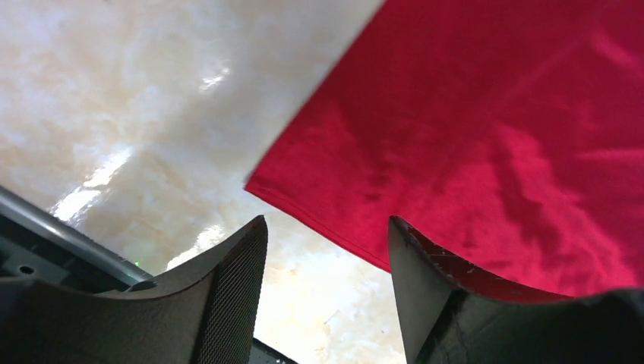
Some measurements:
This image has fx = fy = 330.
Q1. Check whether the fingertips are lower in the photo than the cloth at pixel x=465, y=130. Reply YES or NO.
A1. YES

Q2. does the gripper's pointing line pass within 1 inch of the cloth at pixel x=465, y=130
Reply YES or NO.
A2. NO

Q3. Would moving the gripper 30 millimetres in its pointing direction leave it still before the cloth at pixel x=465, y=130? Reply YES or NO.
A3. YES

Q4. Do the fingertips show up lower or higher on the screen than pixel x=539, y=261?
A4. higher

